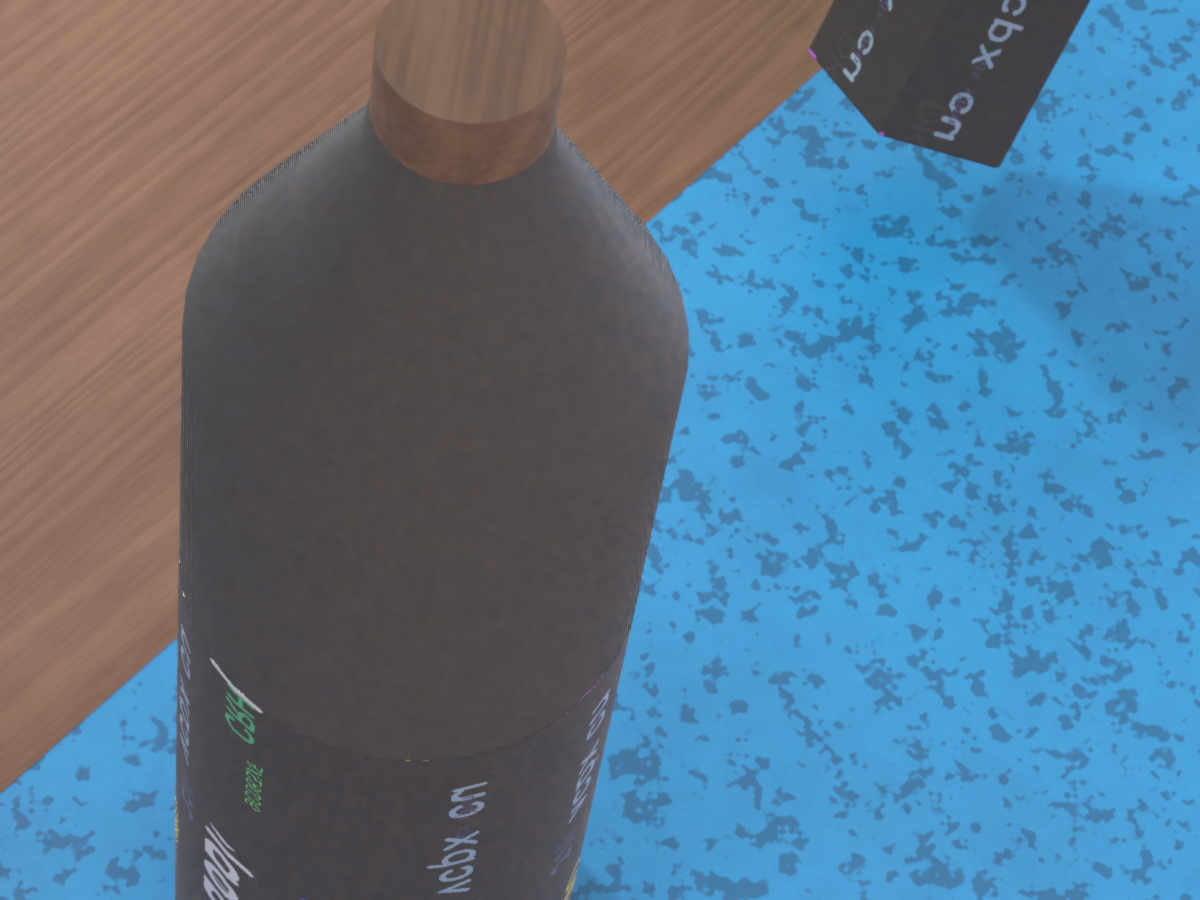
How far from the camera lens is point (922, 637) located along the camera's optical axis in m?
0.89

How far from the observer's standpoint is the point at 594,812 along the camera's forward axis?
0.86 metres

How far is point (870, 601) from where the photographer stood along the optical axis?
0.89 metres

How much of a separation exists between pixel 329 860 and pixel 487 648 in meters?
0.09

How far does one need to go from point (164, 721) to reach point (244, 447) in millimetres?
246

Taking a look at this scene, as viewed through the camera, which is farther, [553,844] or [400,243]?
[553,844]

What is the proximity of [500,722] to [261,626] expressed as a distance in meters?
0.05

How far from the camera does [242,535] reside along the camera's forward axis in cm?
64.2

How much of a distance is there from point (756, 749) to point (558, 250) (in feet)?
0.95

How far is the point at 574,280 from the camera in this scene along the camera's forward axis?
1.989 ft

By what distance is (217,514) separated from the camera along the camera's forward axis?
647 millimetres

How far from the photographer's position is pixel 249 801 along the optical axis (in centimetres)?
72.1

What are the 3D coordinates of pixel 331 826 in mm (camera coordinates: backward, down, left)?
(-711, 72, 51)

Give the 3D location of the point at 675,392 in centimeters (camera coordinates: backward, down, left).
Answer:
(-63.8, -1.0, -1.3)

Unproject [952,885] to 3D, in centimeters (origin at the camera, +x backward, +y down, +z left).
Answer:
(-85.5, 10.1, -8.1)

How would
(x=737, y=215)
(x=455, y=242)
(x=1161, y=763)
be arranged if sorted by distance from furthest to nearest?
1. (x=737, y=215)
2. (x=1161, y=763)
3. (x=455, y=242)

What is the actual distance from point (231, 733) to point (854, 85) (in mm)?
291

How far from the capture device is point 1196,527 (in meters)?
0.92

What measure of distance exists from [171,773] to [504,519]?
25.3cm

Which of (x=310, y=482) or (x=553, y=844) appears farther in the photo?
(x=553, y=844)

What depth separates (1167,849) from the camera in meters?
0.87

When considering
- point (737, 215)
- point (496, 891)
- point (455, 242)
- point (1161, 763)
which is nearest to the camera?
point (455, 242)
